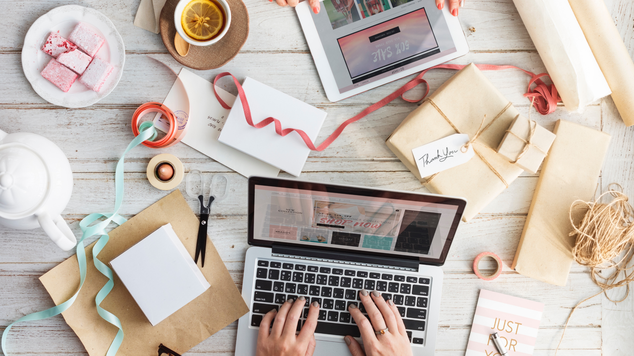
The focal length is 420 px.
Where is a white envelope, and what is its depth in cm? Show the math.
Pixel: (210, 123)
Edge pixels: (174, 82), (264, 175)
Size in pixels = sqrt((264 - 174)**2 + (175 - 82)**2) = 129 px
Real size ~ 21.1 cm
Depth = focal length * real size / size in pixels = 420 * 21.1 / 129 = 68.7 cm
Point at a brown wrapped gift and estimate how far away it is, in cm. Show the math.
Pixel: (558, 199)
Edge pixels: (535, 278), (584, 126)
Size in pixels = sqrt((584 - 535)**2 + (278 - 126)**2) = 160 px
Real size ~ 25.9 cm
Depth = focal length * real size / size in pixels = 420 * 25.9 / 160 = 68.0 cm
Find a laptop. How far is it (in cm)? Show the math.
Pixel: (346, 256)
Edge pixels: (245, 258), (447, 253)
Size in pixels = sqrt((447 - 245)**2 + (258 - 253)**2) = 202 px
Real size ~ 31.2 cm
Depth = focal length * real size / size in pixels = 420 * 31.2 / 202 = 64.9 cm
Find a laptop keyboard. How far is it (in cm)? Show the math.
Pixel: (338, 294)
Edge pixels: (254, 285), (428, 303)
Size in pixels = sqrt((428 - 254)**2 + (303 - 285)**2) = 175 px
Real size ~ 27.6 cm
Depth = focal length * real size / size in pixels = 420 * 27.6 / 175 = 66.2 cm
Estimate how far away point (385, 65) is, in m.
0.67
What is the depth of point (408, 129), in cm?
65.1
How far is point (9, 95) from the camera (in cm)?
67.1
